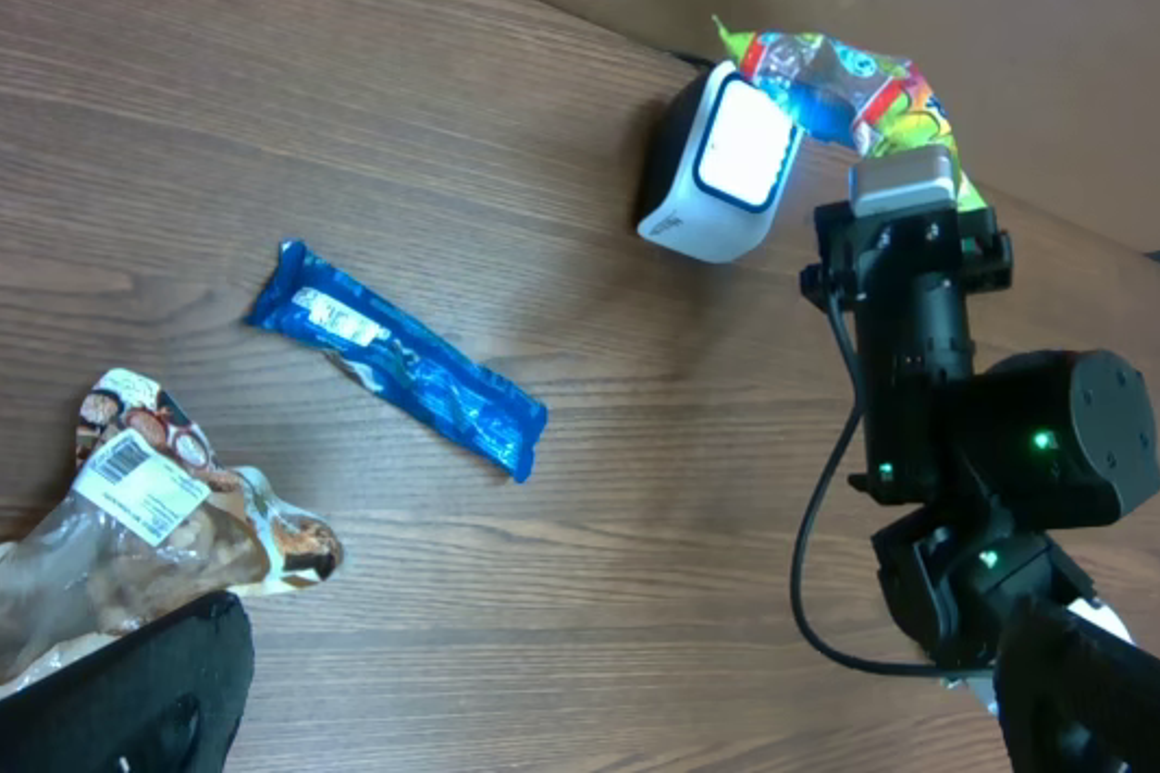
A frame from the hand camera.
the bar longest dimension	7.4 inches
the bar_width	2.0 inches
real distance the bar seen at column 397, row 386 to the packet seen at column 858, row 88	12.2 inches
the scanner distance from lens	19.5 inches
